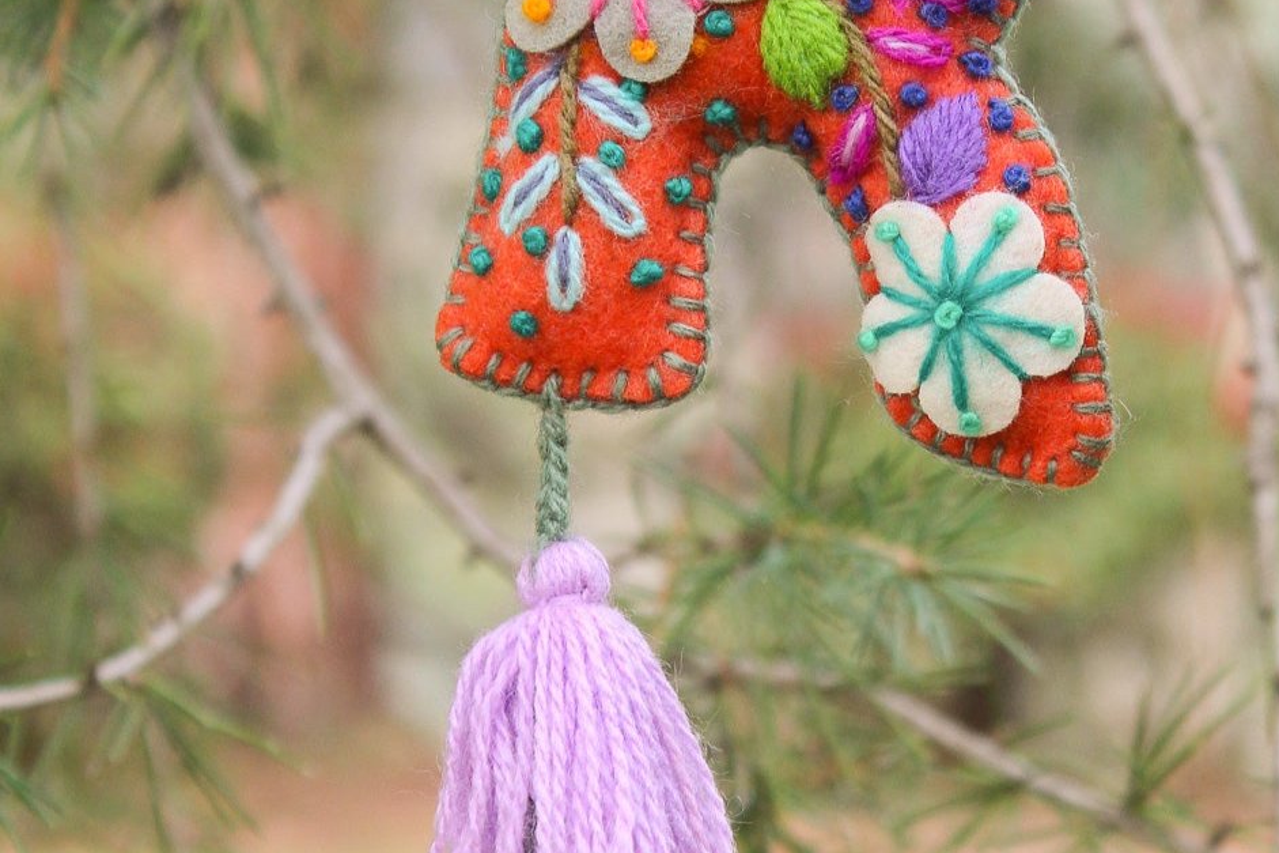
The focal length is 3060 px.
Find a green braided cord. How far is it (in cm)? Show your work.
Position in the image: (552, 470)
Opposite edges: (552, 384), (555, 542)
Apparent size = √((555 − 552)² + (542 − 384)²) = 158 px
True size ≈ 1.8 cm
Depth = focal length × true size ÷ apparent size = 3060 × 1.8 ÷ 158 = 34.9 cm
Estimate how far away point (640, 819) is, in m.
0.336
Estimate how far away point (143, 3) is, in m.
0.463
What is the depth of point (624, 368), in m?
0.354
